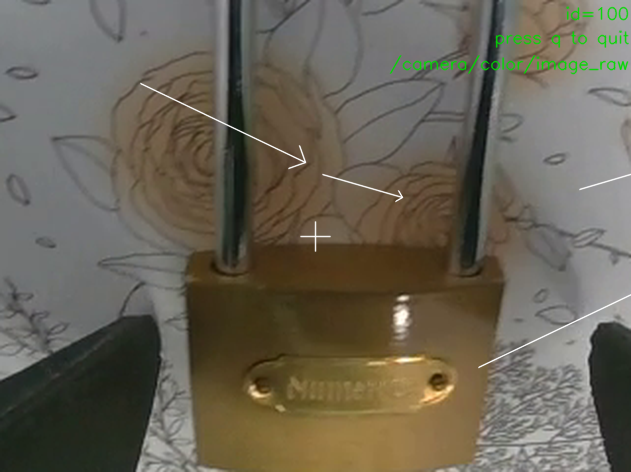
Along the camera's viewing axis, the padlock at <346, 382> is 14.0 cm out.
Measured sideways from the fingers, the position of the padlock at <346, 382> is 0.4 cm to the left.
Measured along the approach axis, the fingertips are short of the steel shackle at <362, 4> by 2.7 cm.
